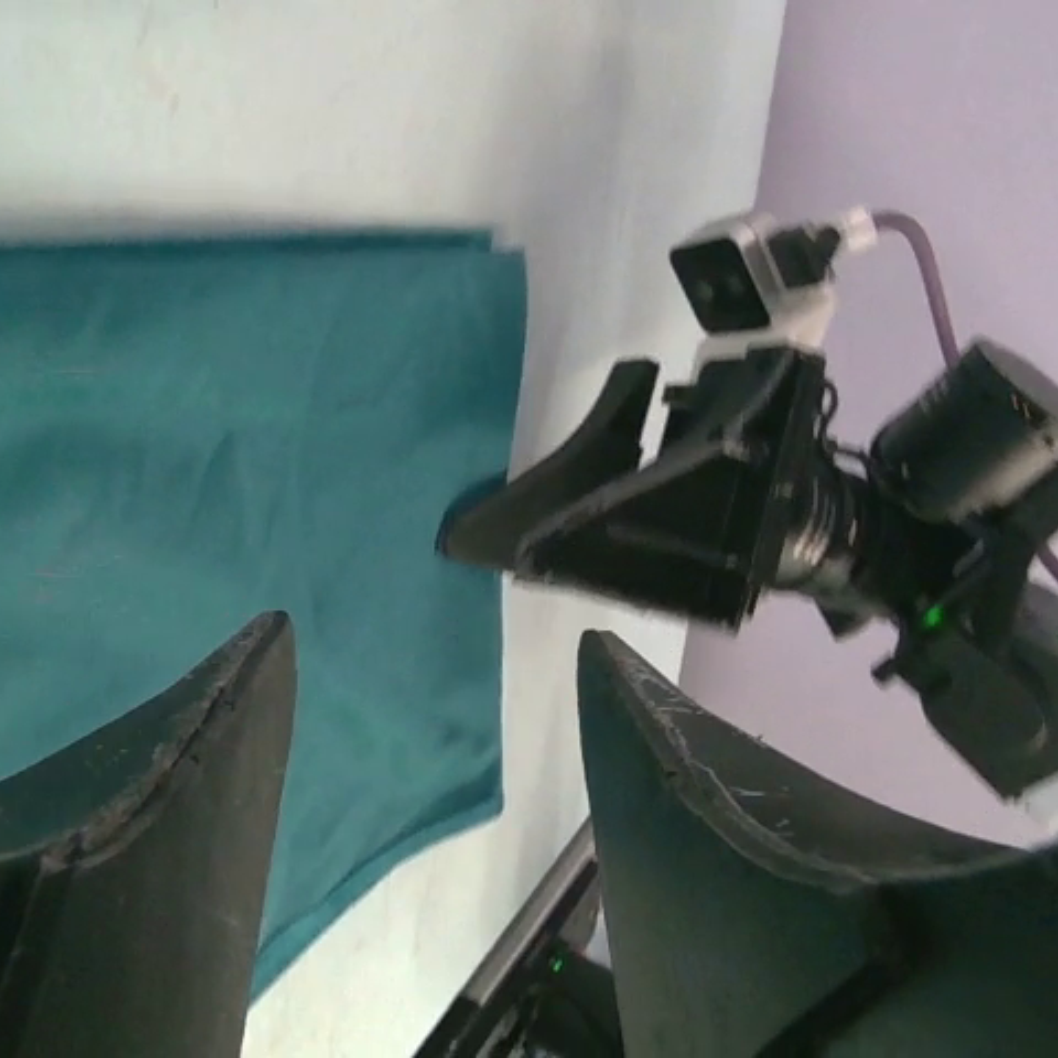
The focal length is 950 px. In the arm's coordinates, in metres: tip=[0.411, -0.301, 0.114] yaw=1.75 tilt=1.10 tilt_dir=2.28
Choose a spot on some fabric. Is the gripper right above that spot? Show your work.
Fabric: at (157, 435)
Spot straight below the gripper: (34, 526)
Error right in the image: about 0.034 m
Error up in the image: about 0.010 m
Image right, in the arm's axes = (cos(yaw), sin(yaw)) = (cos(1.75), sin(1.75)) = (-0.178, 0.984)
Image up, in the arm's axes = (-sin(yaw), cos(yaw)) = (-0.984, -0.178)
Move = error right * image right + error up * image up = 0.034 * (-0.178, 0.984) + 0.010 * (-0.984, -0.178) = (-0.016, 0.032) m
Target = tip + move = (0.411, -0.301) + (-0.016, 0.032) = (0.395, -0.269) m
Length of the move = sqrt((-0.016)^2 + 0.032^2) = 0.036 m
Lined up (within 0.02 m)? 0.036 >= 0.02, so no
